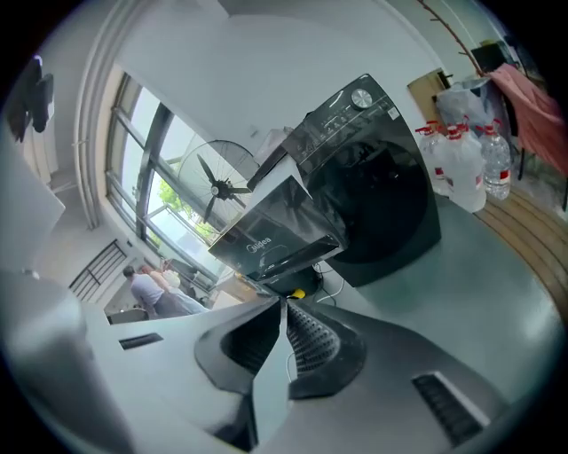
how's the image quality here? bright but a bit soft, with fisheye distortion
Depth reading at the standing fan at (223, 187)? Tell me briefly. Around 1022 millimetres.
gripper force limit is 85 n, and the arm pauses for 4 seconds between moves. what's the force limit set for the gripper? the gripper force limit is 85 n.
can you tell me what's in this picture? a fisheye view from a gripper in a bright room, with a black front-loading washing machine, a dark box, a fan, big windows, some plastic jugs and people in the background.
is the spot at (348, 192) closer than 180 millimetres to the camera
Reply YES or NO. NO
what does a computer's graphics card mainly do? it handles the work of drawing images and video for the screen.
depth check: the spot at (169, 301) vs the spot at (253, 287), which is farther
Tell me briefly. The spot at (169, 301) sits farther back.
